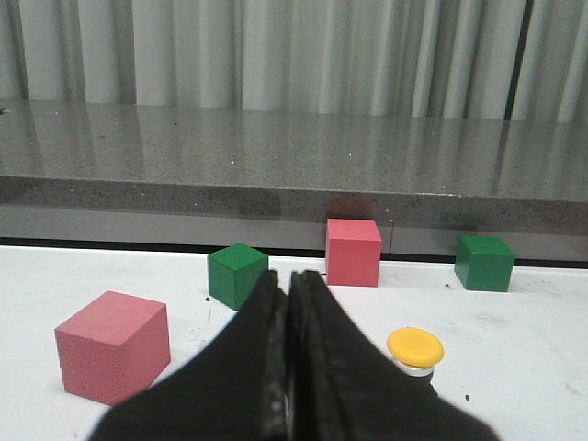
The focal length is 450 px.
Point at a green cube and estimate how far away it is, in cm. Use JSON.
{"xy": [484, 261], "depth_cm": 51.6}
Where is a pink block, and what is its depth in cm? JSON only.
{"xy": [113, 344], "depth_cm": 32.6}
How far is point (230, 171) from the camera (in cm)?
62.5
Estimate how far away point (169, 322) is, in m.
0.451
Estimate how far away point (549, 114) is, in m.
1.164
